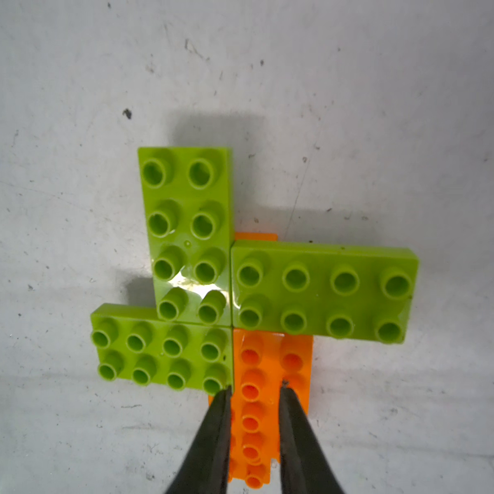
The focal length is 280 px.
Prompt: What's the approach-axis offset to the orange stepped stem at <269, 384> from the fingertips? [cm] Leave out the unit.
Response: 1.7

